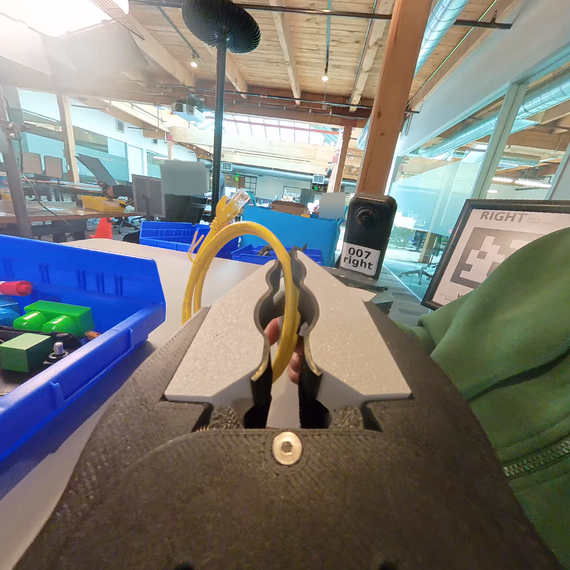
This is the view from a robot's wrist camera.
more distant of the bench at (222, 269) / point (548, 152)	point (548, 152)
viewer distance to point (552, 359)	21.0cm
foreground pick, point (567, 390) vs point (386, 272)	point (567, 390)
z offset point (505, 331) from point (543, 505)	11.3cm
